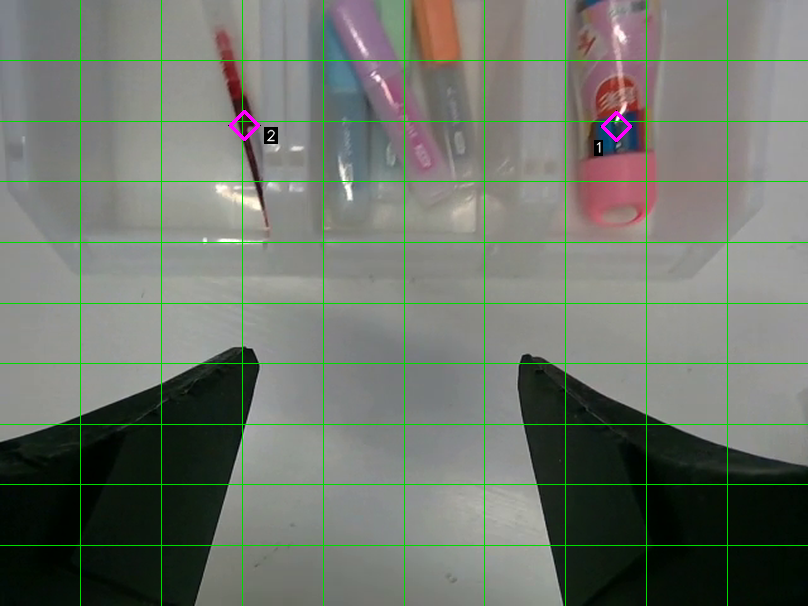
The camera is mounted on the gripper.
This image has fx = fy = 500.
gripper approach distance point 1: 17.5 centimeters.
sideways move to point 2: 8.8 centimeters to the left.
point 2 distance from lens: 28.6 centimeters.
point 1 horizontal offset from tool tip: 12.5 centimeters to the right.
